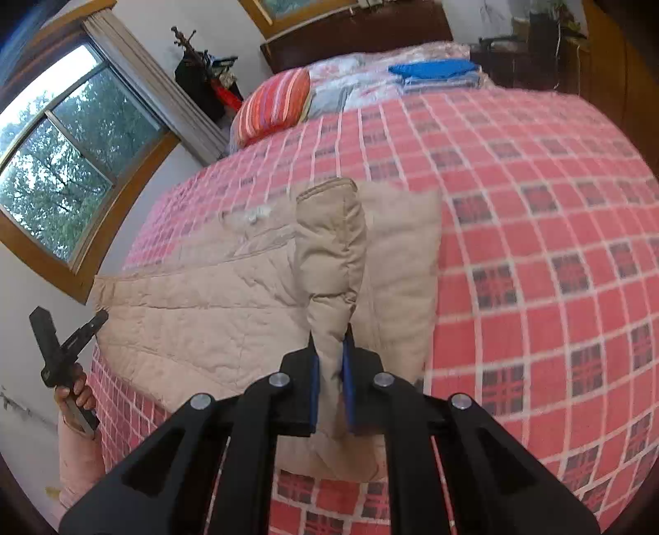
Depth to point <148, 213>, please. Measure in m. Roughly 1.286 metres from the viewpoint.
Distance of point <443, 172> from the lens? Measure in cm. 27.6 centimetres, roughly.
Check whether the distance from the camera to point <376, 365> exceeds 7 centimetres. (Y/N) Y.
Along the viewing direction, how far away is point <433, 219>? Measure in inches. I'd say 7.8 inches.
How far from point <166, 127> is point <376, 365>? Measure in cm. About 213.9 centimetres, straight-line.
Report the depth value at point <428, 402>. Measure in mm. 70 millimetres or so.
